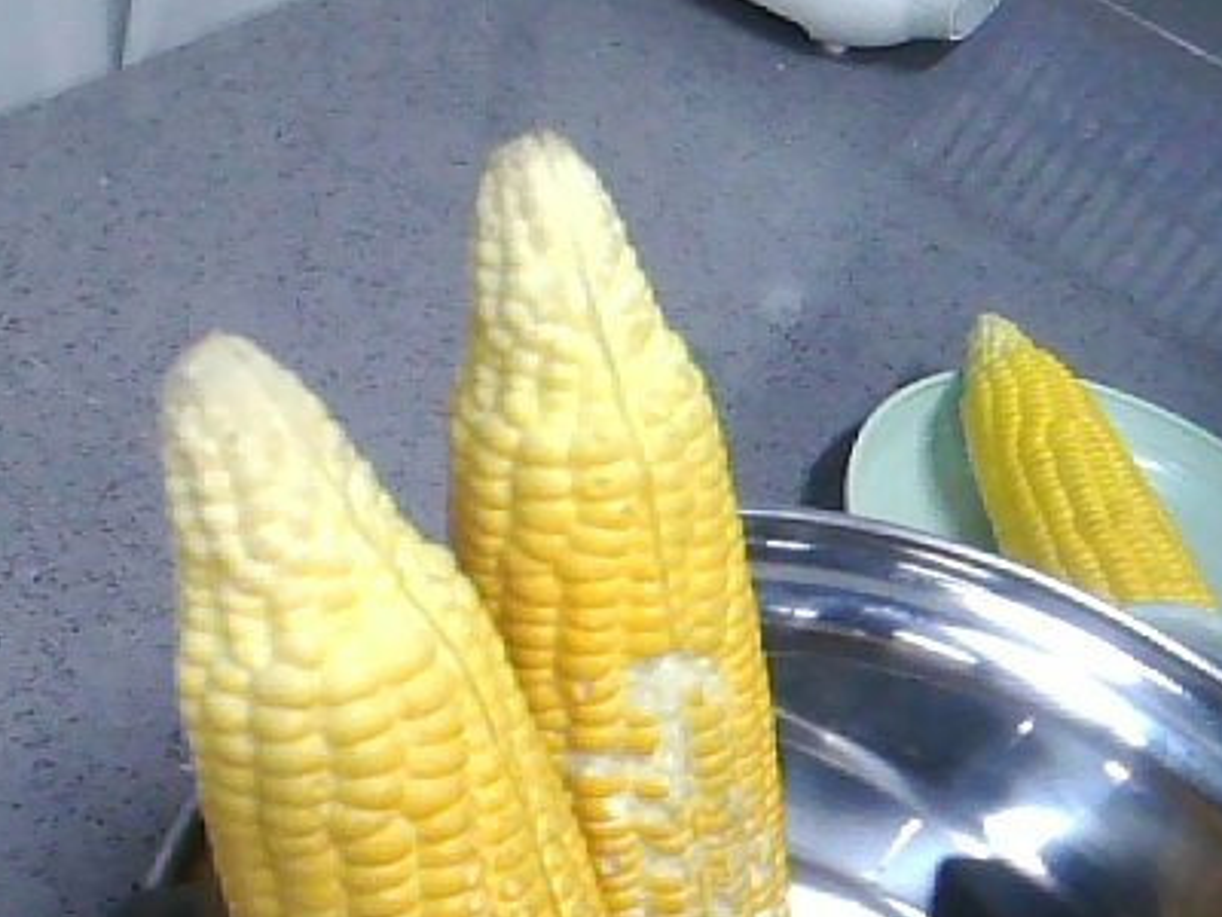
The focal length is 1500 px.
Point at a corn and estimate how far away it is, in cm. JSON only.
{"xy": [1073, 505], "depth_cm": 47.0}
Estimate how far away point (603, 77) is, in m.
0.672
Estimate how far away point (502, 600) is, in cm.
21.3
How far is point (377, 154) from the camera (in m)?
0.585
